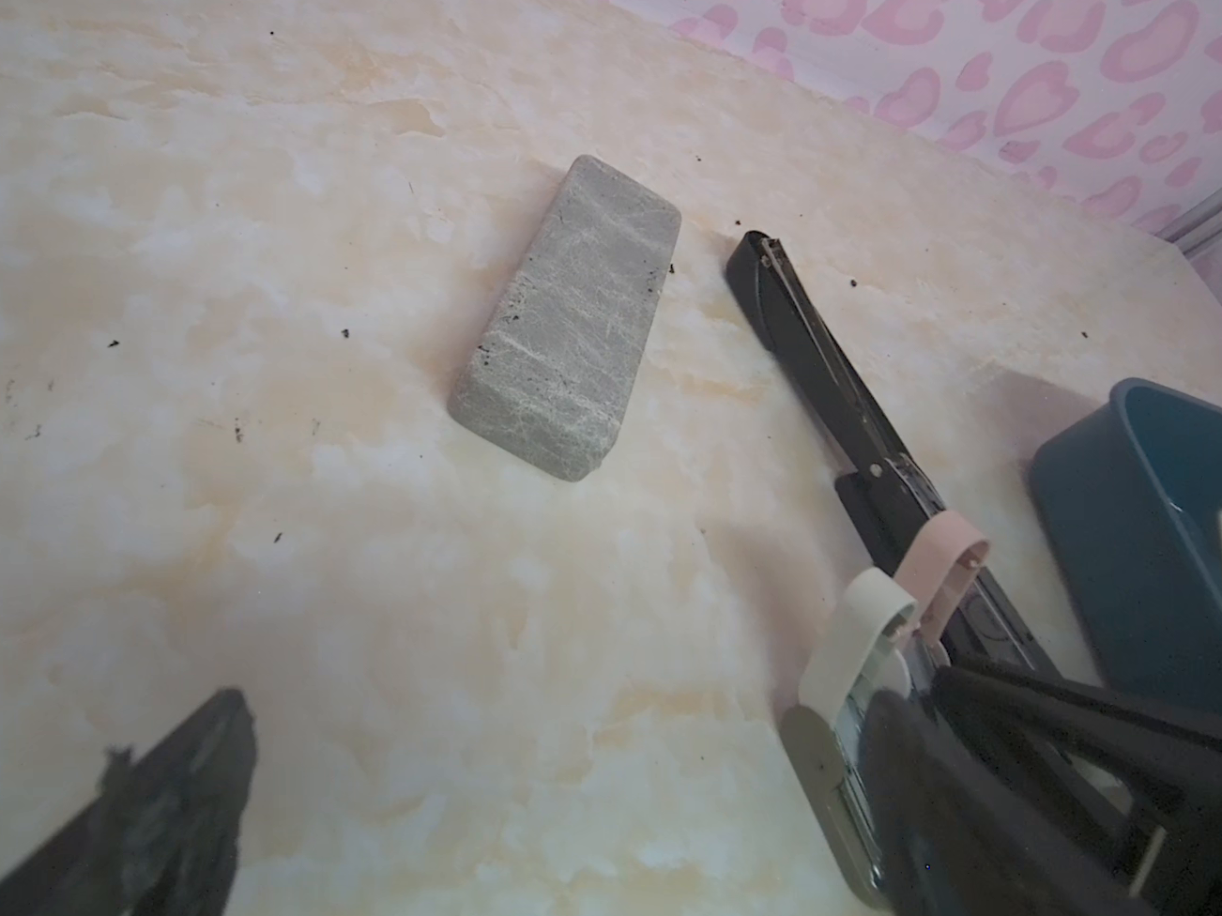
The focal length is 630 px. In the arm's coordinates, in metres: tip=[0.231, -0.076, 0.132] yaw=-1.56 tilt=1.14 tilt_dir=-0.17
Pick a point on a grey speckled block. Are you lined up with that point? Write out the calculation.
Grey speckled block: pixel (571, 320)
Going straight down, the gripper lands at: (391, 803)
Offset right in the picture ≈ 0.047 m
Offset up in the picture ≈ 0.160 m
Picture right, in the arm's axes = (cos(yaw), sin(yaw)) = (cos(-1.56), sin(-1.56)) = (0.011, -1.000)
Picture up, in the arm's axes = (-sin(yaw), cos(yaw)) = (1.000, 0.011)
Move = offset right × picture right + offset up × picture up = 0.047 × (0.011, -1.000) + 0.160 × (1.000, 0.011) = (0.161, -0.045) m
Target = tip + move = (0.231, -0.076) + (0.161, -0.045) = (0.392, -0.121) m
Distance to move = √(0.161² + (-0.045)²) = 0.167 m
Lined up (within 0.02 m)? 0.167 ≥ 0.02, so no
